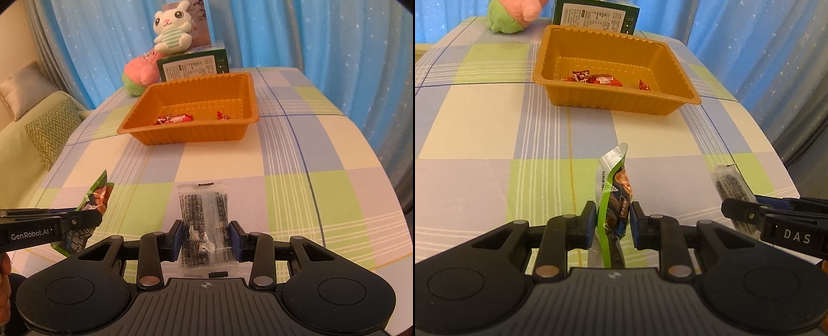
Input: how far past point (666, 32) is point (786, 147), depth-wise
Give it in cm.
Output: approximately 36.2 cm
Input: how far past the green snack packet at (613, 198) is point (500, 184), depth-wise
Give it in cm.
Output: approximately 10.2 cm
Input: how far past point (569, 57) is point (736, 91), depth-wise
Give it in cm.
Output: approximately 57.4 cm
